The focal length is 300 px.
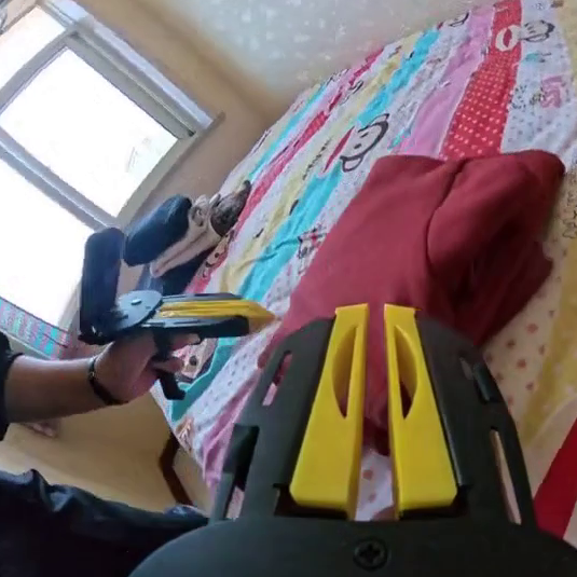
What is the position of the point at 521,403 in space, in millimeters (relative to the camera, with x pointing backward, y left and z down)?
(-151, -154, 77)

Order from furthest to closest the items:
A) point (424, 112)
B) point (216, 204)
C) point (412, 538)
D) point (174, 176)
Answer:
point (174, 176) > point (216, 204) > point (424, 112) > point (412, 538)

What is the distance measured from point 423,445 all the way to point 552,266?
22.1 centimetres

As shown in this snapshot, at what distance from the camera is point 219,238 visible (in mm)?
917

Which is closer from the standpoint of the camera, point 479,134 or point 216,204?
point 479,134

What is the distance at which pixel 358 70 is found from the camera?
108.8 cm

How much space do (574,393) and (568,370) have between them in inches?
0.67

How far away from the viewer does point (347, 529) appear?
1.70 inches

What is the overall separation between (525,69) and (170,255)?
38.56 inches

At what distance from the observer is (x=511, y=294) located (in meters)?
0.189

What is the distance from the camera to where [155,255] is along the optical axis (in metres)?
0.914

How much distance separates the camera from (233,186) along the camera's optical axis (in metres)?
1.287

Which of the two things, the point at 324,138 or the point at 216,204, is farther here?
the point at 216,204

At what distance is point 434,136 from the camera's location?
417 millimetres

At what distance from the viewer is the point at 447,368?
77mm

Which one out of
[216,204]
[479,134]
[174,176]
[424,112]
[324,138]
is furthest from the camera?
[174,176]

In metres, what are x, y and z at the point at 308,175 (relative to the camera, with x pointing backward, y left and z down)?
(-0.675, -0.038, -0.259)

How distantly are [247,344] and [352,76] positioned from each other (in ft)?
3.930

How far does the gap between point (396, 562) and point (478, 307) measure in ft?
0.663

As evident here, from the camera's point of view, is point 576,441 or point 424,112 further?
point 424,112

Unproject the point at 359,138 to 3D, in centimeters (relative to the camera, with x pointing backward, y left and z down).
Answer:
(-60.9, -13.9, -33.1)

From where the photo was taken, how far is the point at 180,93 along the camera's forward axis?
171.0 centimetres

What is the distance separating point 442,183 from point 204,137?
1904 mm
